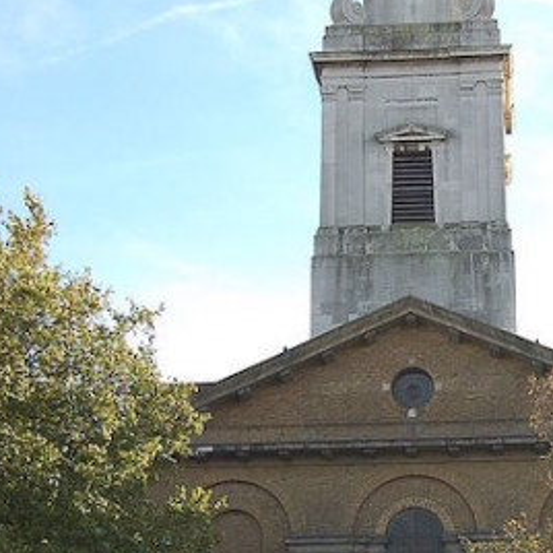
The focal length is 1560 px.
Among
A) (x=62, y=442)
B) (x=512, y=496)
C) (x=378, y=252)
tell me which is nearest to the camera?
(x=62, y=442)

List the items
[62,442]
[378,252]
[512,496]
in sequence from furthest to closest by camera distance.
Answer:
[378,252] → [512,496] → [62,442]

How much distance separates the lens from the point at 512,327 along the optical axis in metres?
52.7

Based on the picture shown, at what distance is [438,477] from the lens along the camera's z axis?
137ft

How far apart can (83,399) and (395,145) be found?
1145 inches

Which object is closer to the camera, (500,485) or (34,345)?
(34,345)

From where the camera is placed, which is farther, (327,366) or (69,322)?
(327,366)

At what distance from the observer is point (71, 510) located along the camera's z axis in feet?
94.7

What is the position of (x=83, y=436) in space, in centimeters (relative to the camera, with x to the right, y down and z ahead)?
(-361, 300, 2955)

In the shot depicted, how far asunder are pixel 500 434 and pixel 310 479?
5312 mm

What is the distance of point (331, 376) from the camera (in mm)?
43130

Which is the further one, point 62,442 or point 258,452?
point 258,452

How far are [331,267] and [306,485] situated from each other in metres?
13.7

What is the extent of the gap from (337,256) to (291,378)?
1224 centimetres

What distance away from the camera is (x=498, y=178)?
181 ft

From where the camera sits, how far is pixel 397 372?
141ft

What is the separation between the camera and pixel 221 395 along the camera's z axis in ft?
141

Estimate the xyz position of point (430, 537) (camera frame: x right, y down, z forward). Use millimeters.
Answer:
(4137, 7042, 41737)

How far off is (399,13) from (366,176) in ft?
22.9

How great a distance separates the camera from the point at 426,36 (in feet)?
190

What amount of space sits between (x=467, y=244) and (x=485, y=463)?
46.5 feet

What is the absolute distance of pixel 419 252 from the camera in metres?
54.5

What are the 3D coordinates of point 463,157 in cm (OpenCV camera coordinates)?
(671, -427, 5596)
